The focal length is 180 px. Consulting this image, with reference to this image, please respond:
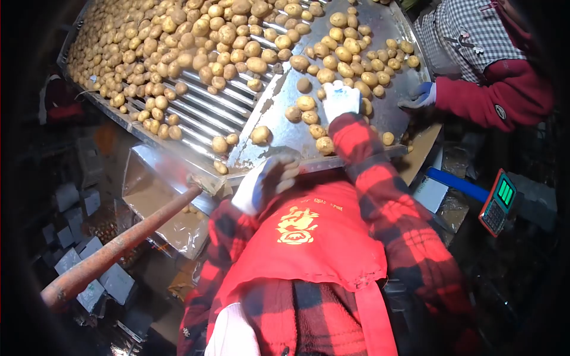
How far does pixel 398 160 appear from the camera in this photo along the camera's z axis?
71.7 cm

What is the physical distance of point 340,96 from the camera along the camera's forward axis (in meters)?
0.382

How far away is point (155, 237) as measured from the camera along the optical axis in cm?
72.5

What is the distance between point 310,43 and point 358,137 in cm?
32.4

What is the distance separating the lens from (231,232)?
0.331m

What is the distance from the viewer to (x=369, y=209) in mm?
306

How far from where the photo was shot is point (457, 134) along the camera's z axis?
856 mm

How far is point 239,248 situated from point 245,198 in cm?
10.3

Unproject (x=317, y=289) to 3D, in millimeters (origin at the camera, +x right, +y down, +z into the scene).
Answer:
(26, 116, 157)

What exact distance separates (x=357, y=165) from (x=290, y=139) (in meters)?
0.222

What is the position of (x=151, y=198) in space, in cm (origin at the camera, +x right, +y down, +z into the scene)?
(-74.4, 12.6, 75.7)

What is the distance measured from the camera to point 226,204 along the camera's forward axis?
0.356 m

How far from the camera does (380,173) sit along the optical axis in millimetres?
294

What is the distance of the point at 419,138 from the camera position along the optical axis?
2.142ft

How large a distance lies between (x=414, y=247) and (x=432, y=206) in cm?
87.4

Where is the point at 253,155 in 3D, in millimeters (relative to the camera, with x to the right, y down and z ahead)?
(-107, -52, 507)
